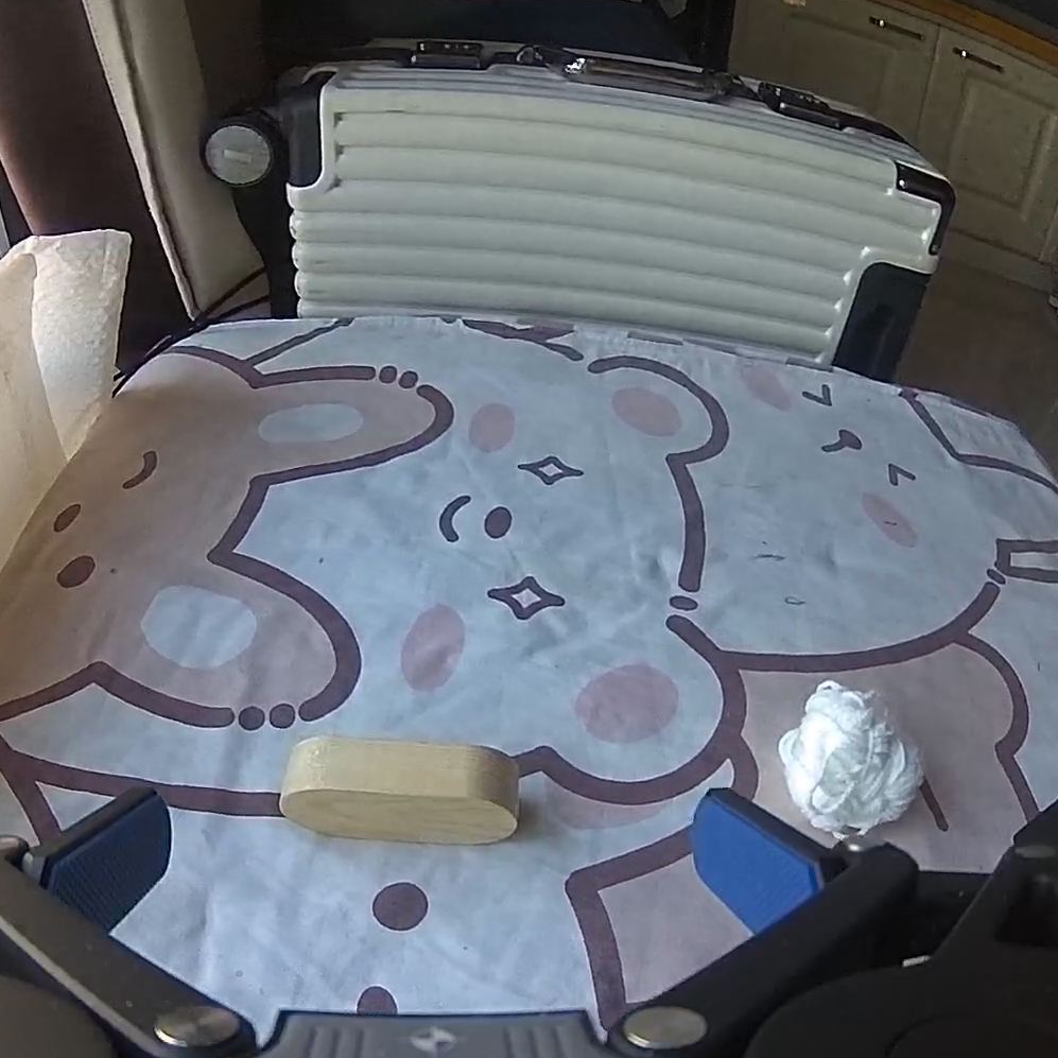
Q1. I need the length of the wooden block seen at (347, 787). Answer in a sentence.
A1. I'd put the wooden block seen at (347, 787) at 8.8 centimetres.

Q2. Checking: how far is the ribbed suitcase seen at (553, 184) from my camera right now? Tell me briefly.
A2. Close to 46.7 centimetres.

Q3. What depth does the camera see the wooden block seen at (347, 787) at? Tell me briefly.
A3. Around 28.4 centimetres.

